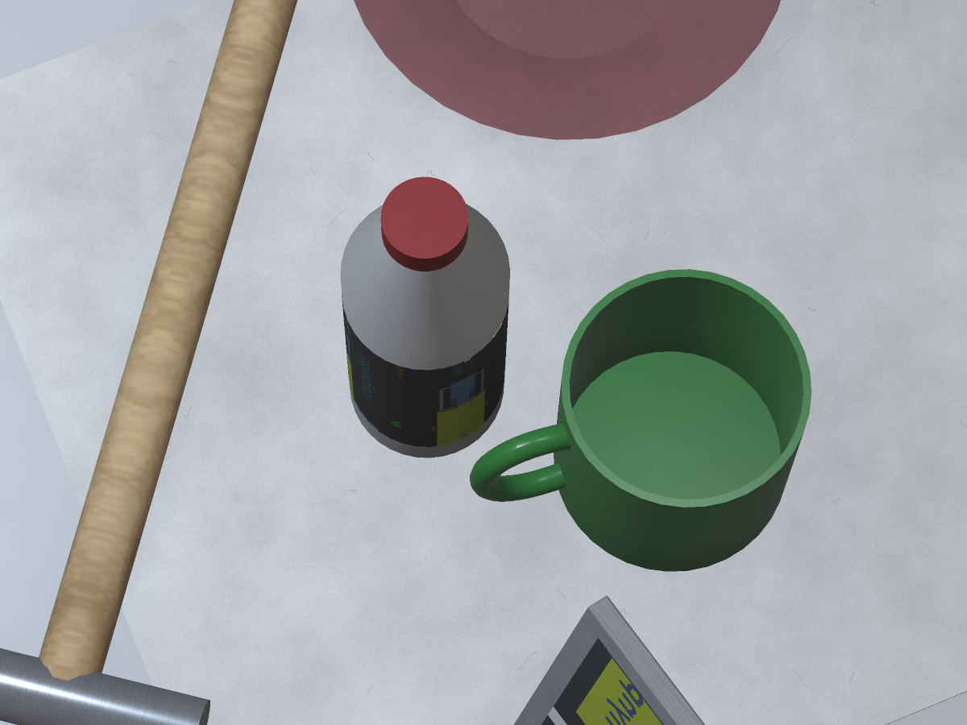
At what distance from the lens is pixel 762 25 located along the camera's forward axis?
1.366 metres

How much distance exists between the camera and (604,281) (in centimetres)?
134.6

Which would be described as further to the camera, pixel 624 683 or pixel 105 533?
pixel 105 533

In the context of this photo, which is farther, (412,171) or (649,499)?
(412,171)

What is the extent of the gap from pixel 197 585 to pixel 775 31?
0.328 m

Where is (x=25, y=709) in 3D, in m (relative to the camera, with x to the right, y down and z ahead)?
(-0.172, 0.130, 1.265)

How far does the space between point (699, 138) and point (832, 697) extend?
0.235m

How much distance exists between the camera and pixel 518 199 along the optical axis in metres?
1.357

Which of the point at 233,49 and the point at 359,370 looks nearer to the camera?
the point at 359,370

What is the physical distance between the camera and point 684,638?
51.19 inches

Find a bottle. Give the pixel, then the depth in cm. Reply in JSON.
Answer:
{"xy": [425, 320], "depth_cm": 118.8}

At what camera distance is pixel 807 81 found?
137.4 cm

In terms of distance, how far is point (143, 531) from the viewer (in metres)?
1.311

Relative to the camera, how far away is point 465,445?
132.1 centimetres

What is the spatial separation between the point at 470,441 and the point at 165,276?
13.5cm

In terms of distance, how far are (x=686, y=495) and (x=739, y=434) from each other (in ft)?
0.107

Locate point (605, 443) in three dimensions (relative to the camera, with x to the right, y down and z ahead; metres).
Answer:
(0.048, 0.032, 1.320)

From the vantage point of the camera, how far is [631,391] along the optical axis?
1327mm
